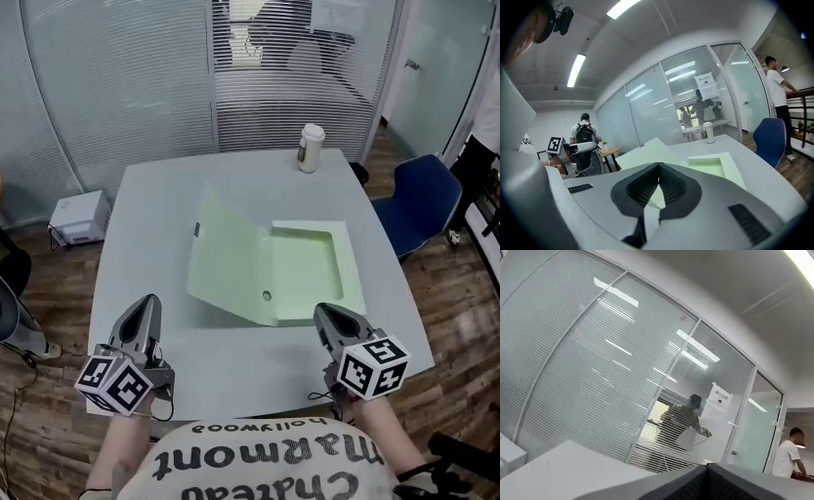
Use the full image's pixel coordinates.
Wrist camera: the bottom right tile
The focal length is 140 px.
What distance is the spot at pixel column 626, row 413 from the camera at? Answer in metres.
1.30
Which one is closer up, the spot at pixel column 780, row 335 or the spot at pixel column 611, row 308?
spot at pixel column 611, row 308
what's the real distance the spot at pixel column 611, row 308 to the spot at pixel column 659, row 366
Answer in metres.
0.79
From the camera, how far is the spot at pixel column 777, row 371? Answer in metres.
1.80
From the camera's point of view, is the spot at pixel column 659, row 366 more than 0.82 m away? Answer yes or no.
Yes
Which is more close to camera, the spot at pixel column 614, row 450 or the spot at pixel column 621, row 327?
spot at pixel column 614, row 450
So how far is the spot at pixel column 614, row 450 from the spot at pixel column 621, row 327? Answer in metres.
1.18
